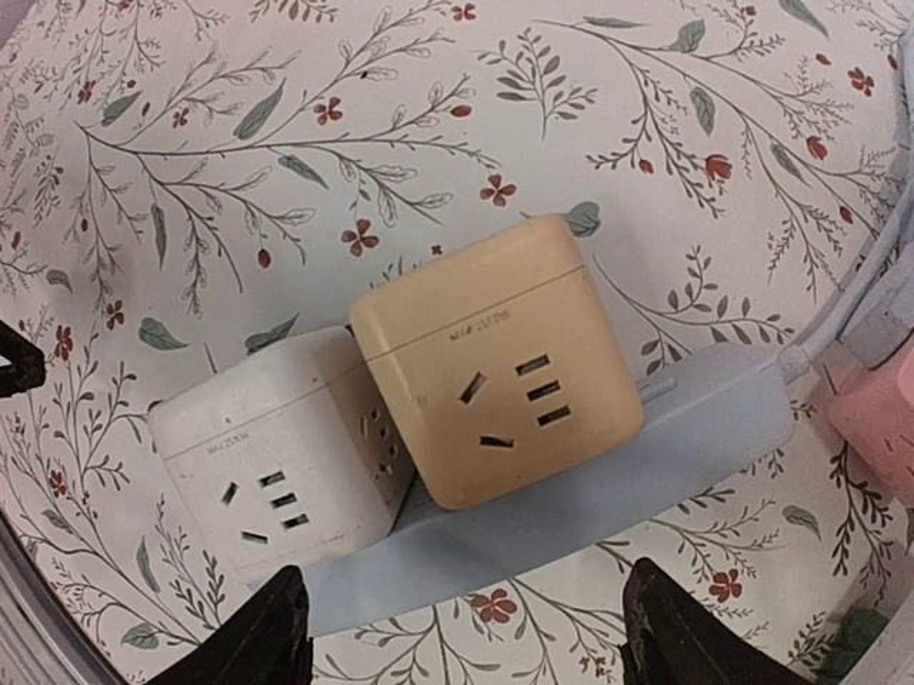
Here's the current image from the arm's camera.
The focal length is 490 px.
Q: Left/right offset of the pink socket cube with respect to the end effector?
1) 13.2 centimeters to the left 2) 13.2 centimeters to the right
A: 2
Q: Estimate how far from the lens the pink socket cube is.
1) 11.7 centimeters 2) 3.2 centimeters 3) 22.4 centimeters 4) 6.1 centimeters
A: 1
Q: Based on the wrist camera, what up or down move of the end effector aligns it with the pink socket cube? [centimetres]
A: 1.7 centimeters up
